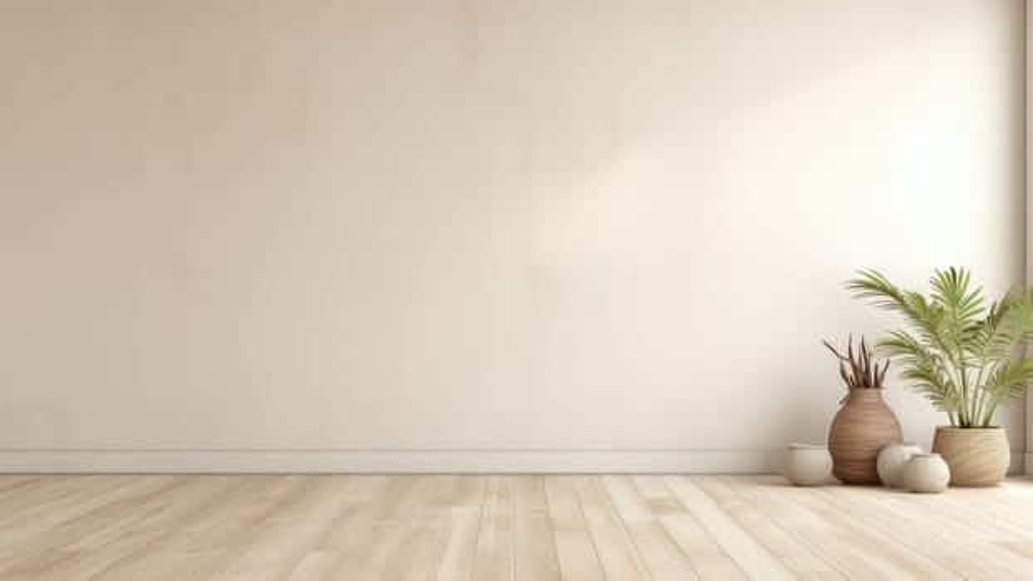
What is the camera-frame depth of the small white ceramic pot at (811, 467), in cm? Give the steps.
Edges: (784, 464), (833, 464)
Actual span across the view ≈ 20.7 cm
Span in pixels = 833 − 784 = 49 px
Focal length ≈ 1060 px
Depth = focal length × actual span / span in pixels = 1060 × 20.7 / 49 = 447.8 cm
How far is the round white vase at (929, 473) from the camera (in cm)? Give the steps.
Edges: (901, 473), (950, 473)
Actual span across the view ≈ 19.6 cm
Span in pixels = 950 − 901 = 49 px
Depth = focal length × actual span / span in pixels = 1060 × 19.6 / 49 = 424.0 cm
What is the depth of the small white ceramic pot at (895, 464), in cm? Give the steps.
Edges: (879, 452), (922, 452)
Actual span across the view ≈ 17.7 cm
Span in pixels = 922 − 879 = 43 px
Depth = focal length × actual span / span in pixels = 1060 × 17.7 / 43 = 436.3 cm
